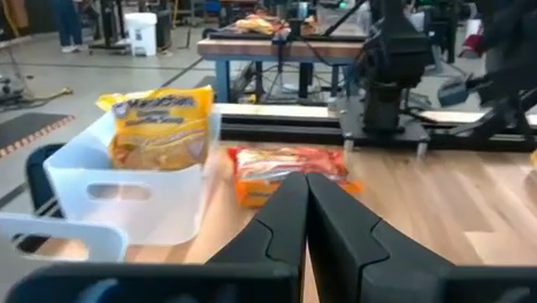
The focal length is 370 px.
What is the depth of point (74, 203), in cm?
33.5
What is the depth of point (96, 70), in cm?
472.2
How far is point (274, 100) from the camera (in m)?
2.74
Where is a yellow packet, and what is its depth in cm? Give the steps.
Location: (161, 139)
Opposite edges: (117, 132), (208, 127)
Size in the image = sqrt((208 - 117)^2 + (132 - 127)^2) = 91 px
True size: about 10.9 cm
Depth = focal length * true size / size in the image = 370 * 10.9 / 91 = 44.3 cm
